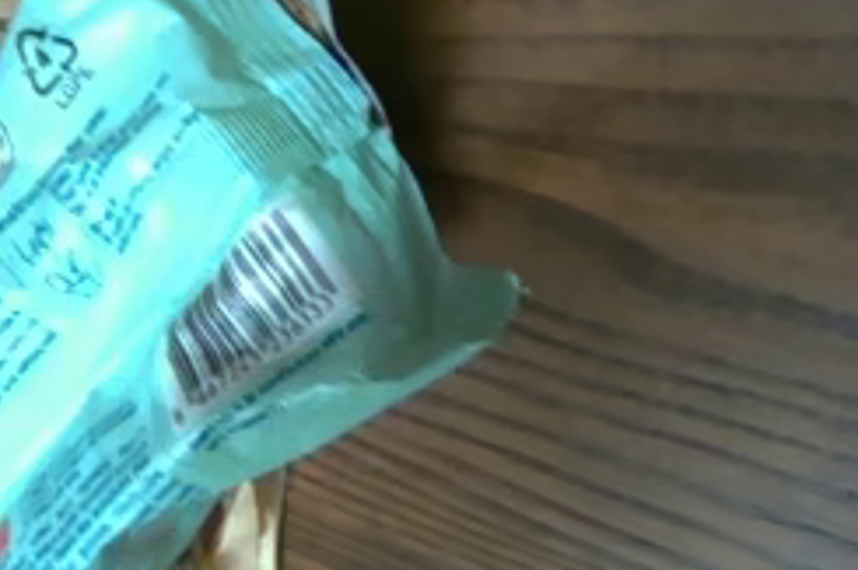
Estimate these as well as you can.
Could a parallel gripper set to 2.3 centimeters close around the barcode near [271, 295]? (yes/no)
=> Yes.
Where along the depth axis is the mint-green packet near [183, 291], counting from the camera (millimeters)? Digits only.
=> 147
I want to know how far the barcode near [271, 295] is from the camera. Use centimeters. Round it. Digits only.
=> 14
